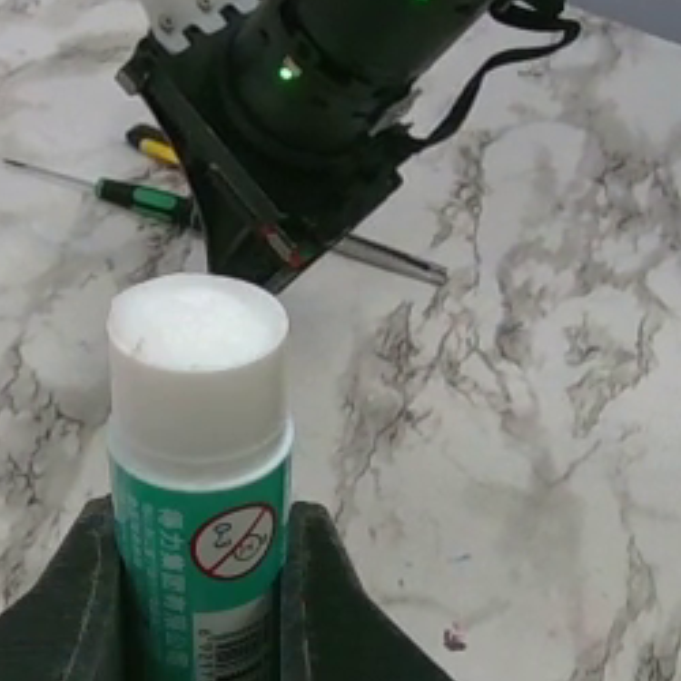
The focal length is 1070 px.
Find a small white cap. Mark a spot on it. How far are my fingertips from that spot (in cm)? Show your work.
Where the fingertips would meet: at (216, 530), depth ~ 14.9 cm
Small white cap: at (197, 341), depth ~ 10.0 cm
Forward = object depth - fingertip depth = 10.0 - 14.9 = -4.9 cm
Right of the fingertips ~ 0.0 cm
Down from the fingertips ~ -2.4 cm
Distance = sqrt(forward**2 + right**2 + down**2) = sqrt((-4.9)**2 + 0.0**2 + (-2.4)**2) = 5.5 cm
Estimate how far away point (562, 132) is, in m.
0.603
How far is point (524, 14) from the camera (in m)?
0.324
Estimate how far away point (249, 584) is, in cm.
11.2
